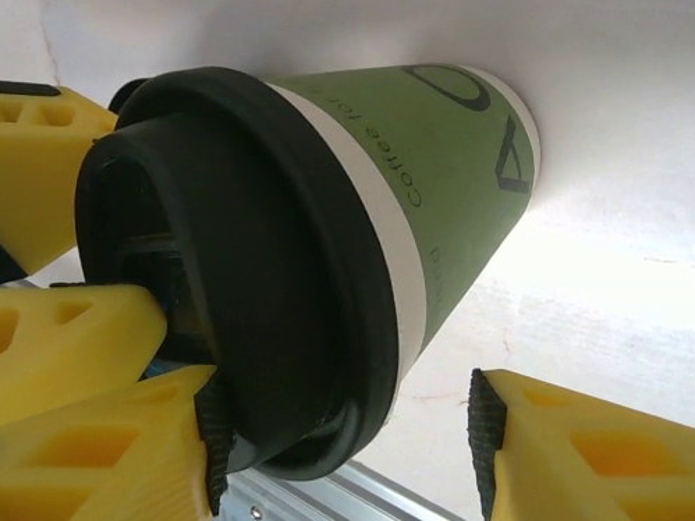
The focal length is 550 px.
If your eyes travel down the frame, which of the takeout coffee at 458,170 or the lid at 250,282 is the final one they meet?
The lid.
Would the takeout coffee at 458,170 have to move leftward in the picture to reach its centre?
Yes.
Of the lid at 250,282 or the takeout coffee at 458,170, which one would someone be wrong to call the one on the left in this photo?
The takeout coffee.
